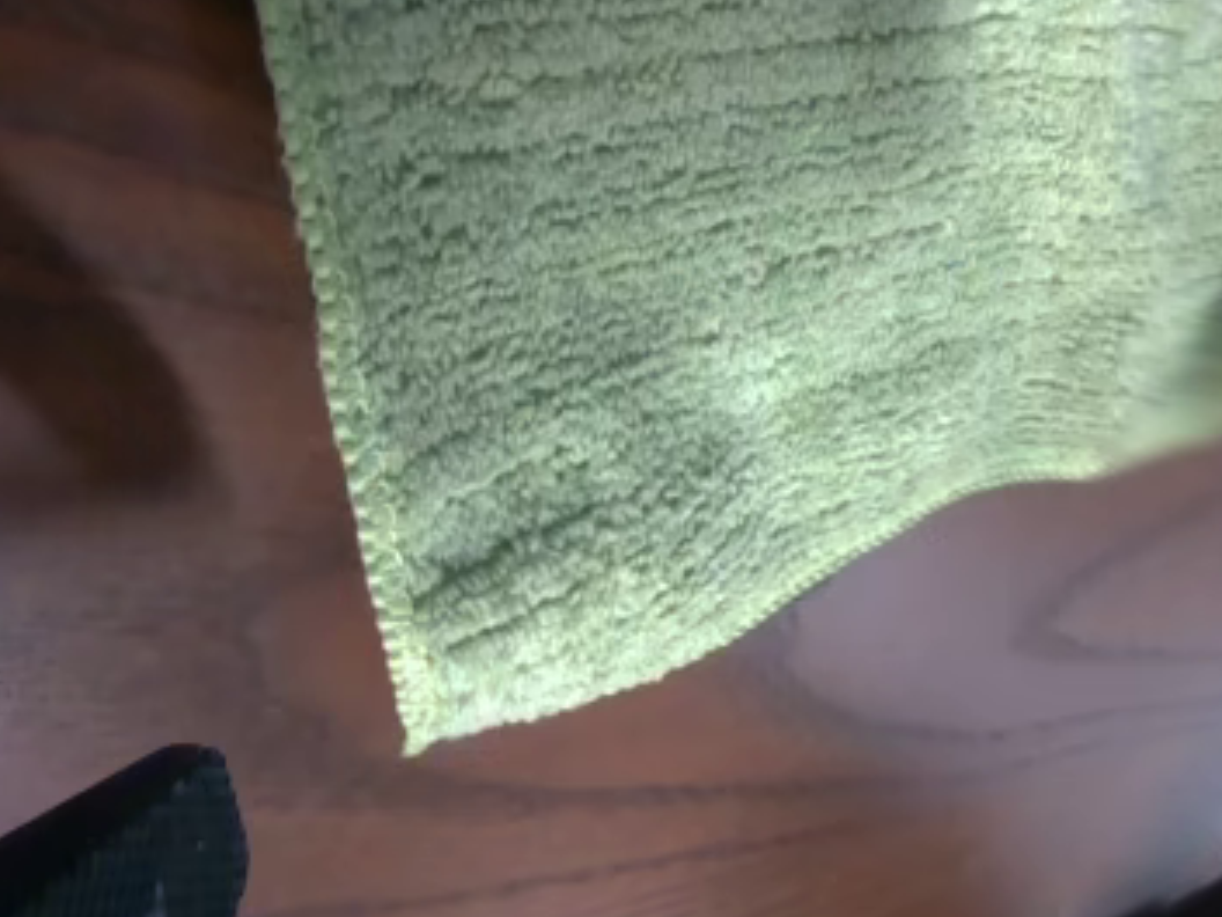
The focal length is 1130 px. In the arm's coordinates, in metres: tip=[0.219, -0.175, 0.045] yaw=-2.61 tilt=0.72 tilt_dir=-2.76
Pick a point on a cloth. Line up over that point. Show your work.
Cloth: at (831, 81)
Going straight down, the gripper lands at: (429, 504)
Offset right in the image: about 0.062 m
Offset up in the image: about 0.037 m
Image right, in the arm's axes = (cos(yaw), sin(yaw)) = (cos(-2.61), sin(-2.61)) = (-0.862, -0.507)
Image up, in the arm's axes = (-sin(yaw), cos(yaw)) = (0.507, -0.862)
Move = offset right * image right + offset up * image up = 0.062 * (-0.862, -0.507) + 0.037 * (0.507, -0.862) = (-0.035, -0.063) m
Target = tip + move = (0.219, -0.175) + (-0.035, -0.063) = (0.184, -0.238) m
Distance to move = sqrt((-0.035)^2 + (-0.063)^2) = 0.072 m
Lined up to begin with (within 0.02 m)? 0.072 >= 0.02, so no
